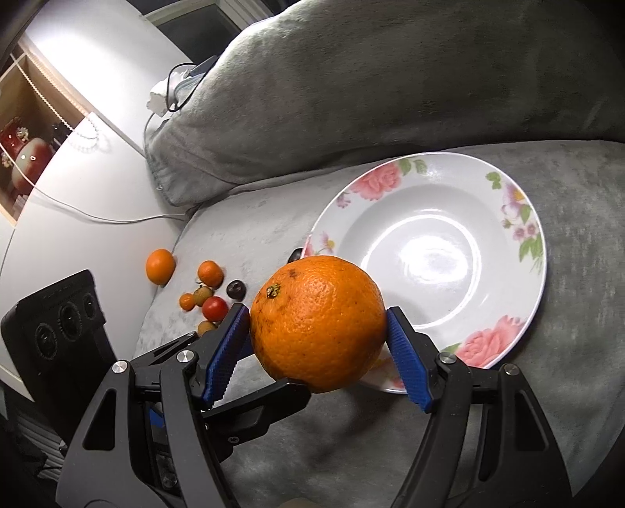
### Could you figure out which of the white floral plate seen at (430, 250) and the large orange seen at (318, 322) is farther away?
The white floral plate, I'd say.

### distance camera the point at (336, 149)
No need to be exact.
Roughly 27 cm.

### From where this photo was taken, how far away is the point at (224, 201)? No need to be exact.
Estimated at 44 cm.

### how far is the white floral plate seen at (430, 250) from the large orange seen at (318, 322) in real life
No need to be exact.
Close to 11 cm.

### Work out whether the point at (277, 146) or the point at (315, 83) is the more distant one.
The point at (277, 146) is the more distant one.

